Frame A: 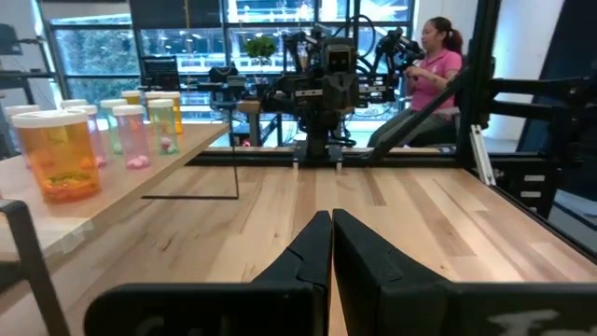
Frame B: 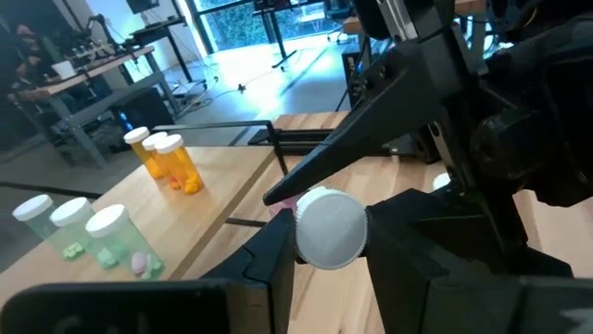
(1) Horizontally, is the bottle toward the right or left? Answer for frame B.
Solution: Left.
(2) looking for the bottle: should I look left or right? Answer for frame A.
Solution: Left.
